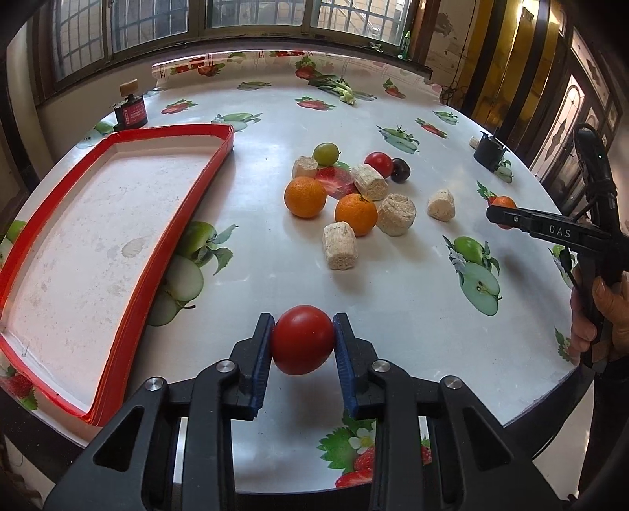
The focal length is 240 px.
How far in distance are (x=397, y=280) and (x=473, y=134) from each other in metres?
0.566

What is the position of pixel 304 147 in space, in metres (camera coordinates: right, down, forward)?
(0.003, -0.136, 0.277)

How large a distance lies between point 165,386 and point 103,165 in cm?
33.1

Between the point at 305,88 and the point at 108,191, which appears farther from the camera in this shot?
the point at 305,88

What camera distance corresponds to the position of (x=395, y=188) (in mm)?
247

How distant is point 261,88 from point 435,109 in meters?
0.514

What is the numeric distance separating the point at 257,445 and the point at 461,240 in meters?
0.251

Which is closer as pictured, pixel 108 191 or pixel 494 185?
pixel 108 191

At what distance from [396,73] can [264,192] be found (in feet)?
2.211

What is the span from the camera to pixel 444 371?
132 mm

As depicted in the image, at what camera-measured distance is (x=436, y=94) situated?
1.933 feet

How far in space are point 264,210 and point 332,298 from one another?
0.316 ft

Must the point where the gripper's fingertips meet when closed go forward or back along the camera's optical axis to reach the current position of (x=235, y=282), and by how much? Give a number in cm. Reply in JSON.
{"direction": "forward", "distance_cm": 2.9}

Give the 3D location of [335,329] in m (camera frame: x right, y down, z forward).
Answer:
(0.015, 0.033, 0.106)

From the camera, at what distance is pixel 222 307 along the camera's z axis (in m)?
0.147

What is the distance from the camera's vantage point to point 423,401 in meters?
0.060

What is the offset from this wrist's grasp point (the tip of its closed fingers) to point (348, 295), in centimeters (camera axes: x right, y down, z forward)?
(3.2, -0.9, 3.2)

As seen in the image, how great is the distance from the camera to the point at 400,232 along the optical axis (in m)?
0.194

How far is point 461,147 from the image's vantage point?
0.395 meters

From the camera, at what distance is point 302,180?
186mm

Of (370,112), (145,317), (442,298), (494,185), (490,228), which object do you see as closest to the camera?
(145,317)

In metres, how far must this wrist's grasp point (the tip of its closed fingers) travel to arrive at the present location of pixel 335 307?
0.033

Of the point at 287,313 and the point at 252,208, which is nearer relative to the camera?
the point at 287,313

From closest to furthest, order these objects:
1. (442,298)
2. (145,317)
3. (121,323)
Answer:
(121,323) → (145,317) → (442,298)

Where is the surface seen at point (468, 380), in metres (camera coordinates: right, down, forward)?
(0.120, 0.088, 0.127)

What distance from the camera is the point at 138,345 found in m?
0.122

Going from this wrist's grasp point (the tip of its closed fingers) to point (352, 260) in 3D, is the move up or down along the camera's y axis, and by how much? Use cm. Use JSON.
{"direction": "up", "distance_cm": 3.3}
